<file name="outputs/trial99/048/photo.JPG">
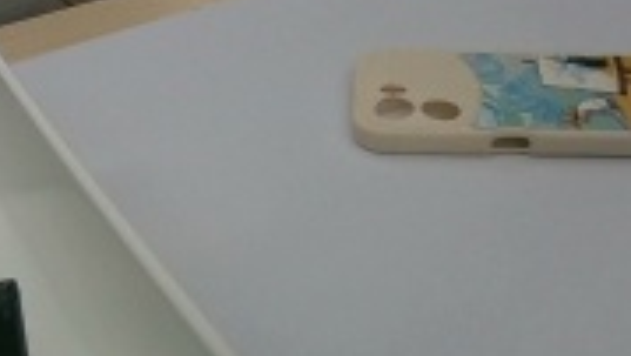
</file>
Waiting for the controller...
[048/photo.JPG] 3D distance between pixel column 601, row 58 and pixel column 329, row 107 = 14 cm.
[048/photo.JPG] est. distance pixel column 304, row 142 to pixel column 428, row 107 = 6 cm.
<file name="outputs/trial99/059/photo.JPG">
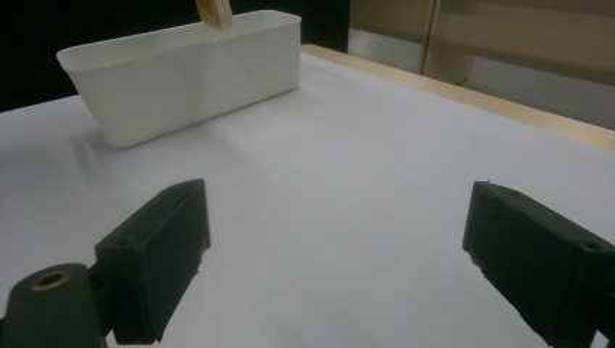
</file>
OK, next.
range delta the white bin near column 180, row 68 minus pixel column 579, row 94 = -157 cm.
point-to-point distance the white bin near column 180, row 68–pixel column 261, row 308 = 27 cm.
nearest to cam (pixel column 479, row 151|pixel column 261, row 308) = Pixel column 261, row 308.
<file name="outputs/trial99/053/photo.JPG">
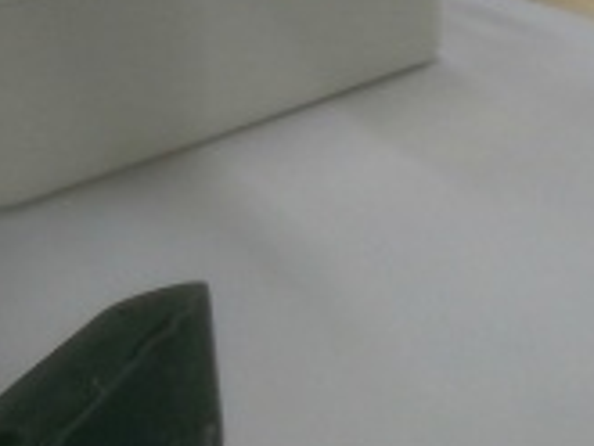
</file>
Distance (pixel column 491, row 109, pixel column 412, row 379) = 20 cm.
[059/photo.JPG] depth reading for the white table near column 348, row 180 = 29 cm.
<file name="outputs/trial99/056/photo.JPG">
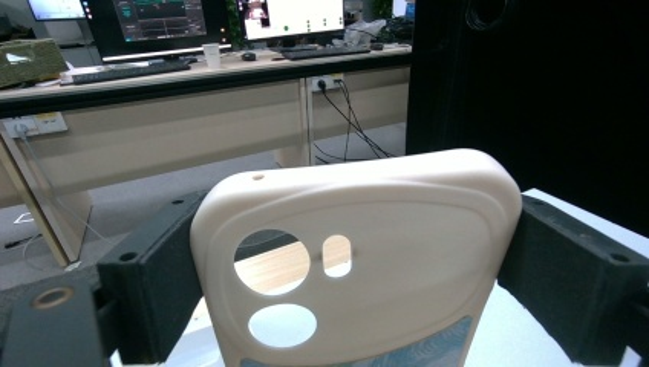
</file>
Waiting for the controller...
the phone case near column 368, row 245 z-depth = 8 cm.
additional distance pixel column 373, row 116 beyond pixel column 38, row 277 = 45 cm.
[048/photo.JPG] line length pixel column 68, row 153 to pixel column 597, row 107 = 25 cm.
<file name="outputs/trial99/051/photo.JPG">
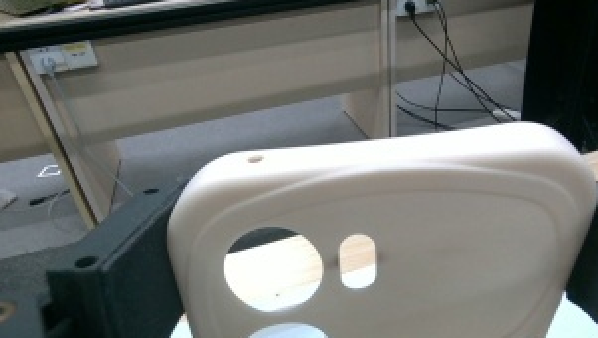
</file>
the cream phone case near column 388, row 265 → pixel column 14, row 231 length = 203 cm.
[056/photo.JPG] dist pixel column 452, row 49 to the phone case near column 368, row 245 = 139 cm.
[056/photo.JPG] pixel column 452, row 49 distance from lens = 127 cm.
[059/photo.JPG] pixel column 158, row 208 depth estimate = 7 cm.
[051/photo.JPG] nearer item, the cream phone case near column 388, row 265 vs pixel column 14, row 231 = The cream phone case near column 388, row 265.
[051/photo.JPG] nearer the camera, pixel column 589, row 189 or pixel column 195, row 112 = Pixel column 589, row 189.
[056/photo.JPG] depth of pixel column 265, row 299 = 8 cm.
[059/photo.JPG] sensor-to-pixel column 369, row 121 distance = 38 cm.
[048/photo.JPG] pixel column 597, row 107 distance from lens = 35 cm.
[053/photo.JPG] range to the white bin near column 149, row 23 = 38 cm.
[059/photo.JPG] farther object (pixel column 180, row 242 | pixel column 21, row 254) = Pixel column 21, row 254.
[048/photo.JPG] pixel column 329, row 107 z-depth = 38 cm.
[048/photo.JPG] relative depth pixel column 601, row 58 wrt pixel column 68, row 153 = 21 cm.
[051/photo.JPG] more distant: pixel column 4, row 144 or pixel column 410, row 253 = Pixel column 4, row 144.
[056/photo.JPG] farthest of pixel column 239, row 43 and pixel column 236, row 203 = Pixel column 239, row 43.
